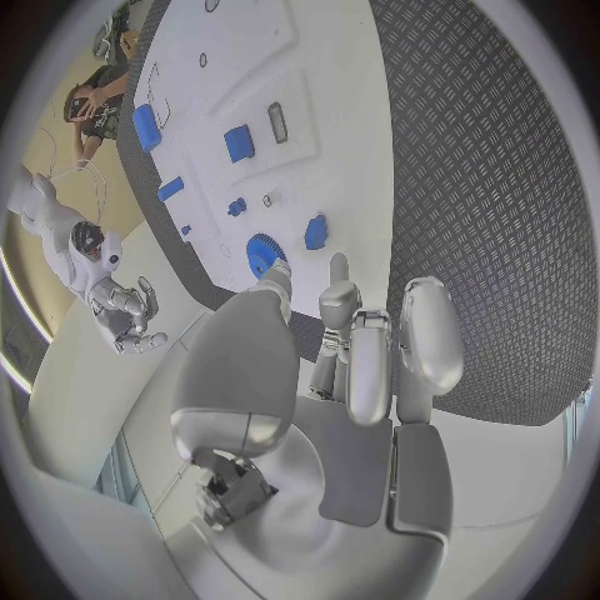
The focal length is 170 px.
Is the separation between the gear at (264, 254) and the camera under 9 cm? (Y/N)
N.

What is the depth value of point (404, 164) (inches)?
About 3.4 in.

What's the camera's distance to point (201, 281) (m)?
About 0.416 m.

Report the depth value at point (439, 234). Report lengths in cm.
About 9.8 cm.

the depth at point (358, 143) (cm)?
About 8.8 cm.

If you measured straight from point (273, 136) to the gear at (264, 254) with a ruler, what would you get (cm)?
About 10.3 cm.

